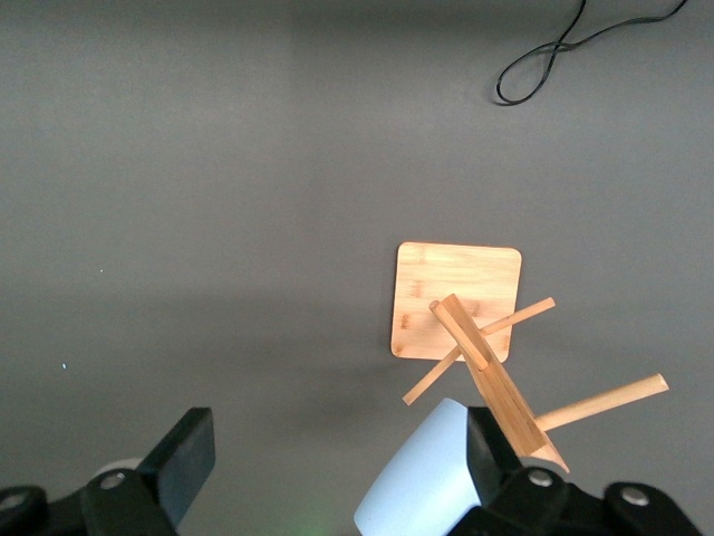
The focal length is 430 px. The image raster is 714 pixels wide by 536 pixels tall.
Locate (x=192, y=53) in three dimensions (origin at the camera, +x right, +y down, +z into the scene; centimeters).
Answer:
(-20.6, -26.6, 52.5)

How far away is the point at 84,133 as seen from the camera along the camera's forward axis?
550mm

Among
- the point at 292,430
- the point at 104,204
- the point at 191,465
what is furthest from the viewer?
the point at 292,430

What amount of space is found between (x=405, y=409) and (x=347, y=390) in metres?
0.088

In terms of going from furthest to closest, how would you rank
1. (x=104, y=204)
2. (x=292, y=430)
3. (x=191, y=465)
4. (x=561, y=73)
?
(x=292, y=430) → (x=104, y=204) → (x=561, y=73) → (x=191, y=465)

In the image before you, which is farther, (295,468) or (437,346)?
(295,468)

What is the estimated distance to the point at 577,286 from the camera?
575 millimetres

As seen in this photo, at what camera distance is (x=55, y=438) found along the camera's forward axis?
649 millimetres

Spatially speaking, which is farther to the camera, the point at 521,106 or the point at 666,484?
the point at 666,484

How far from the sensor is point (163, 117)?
0.543m

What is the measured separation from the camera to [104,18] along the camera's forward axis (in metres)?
0.520

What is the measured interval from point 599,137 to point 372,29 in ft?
1.017

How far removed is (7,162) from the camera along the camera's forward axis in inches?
22.09

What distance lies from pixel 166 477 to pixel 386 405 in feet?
1.744

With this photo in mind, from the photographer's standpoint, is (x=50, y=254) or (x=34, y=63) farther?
(x=50, y=254)

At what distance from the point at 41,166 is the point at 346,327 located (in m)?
0.454

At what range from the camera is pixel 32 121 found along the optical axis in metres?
0.549

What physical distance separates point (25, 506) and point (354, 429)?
0.570 metres

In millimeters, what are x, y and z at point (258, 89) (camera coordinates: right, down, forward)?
(-126, -222, 532)

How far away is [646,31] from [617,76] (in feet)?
0.183

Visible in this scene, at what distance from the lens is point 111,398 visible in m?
0.631

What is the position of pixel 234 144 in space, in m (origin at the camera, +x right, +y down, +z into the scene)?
(-0.159, -0.159, 0.548)

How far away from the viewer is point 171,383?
623 millimetres
